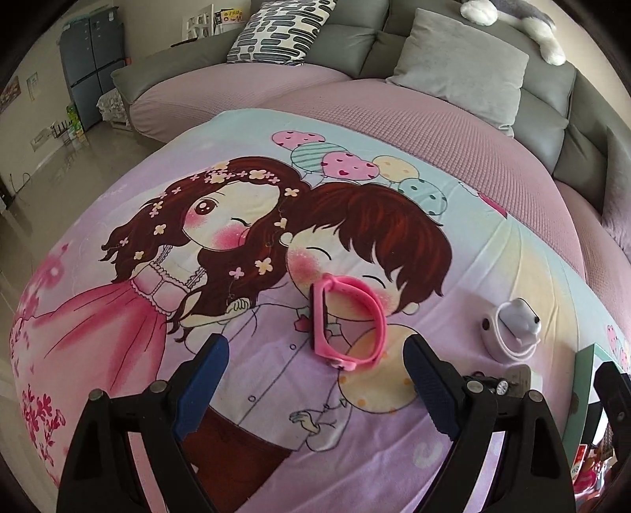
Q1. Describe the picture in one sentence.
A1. Black gripper jaws reach over a table covered with a pastel cloth showing a cartoon girl and boy, with a pink wristband and other small items on it and a curved sofa behind.

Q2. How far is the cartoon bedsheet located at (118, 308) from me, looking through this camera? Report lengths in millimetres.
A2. 145

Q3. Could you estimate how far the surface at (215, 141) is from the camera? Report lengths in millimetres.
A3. 262

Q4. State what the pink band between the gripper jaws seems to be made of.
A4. Soft plastic or silicone

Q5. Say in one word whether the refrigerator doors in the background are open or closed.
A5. Closed

